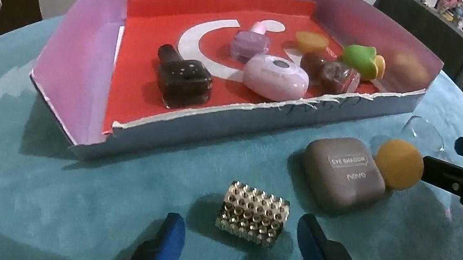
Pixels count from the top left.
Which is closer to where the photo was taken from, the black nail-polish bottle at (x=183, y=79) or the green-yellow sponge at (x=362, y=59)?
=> the black nail-polish bottle
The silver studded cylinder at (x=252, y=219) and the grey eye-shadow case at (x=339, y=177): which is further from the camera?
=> the grey eye-shadow case
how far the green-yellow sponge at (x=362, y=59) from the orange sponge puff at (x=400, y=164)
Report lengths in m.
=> approx. 0.120 meters
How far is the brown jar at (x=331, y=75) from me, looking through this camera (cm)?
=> approx. 19.4 centimeters
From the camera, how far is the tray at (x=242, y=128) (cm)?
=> approx. 15.2 centimeters
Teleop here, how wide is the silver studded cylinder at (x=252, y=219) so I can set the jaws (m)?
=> approx. 0.030 meters
